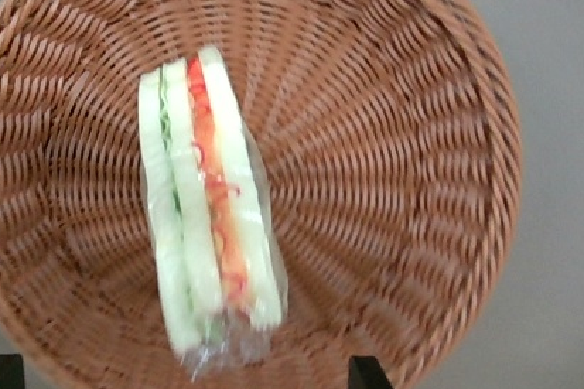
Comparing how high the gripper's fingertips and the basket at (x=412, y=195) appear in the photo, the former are lower.
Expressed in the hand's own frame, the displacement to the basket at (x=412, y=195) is 0.119 m right, 0.021 m up and 0.163 m forward.
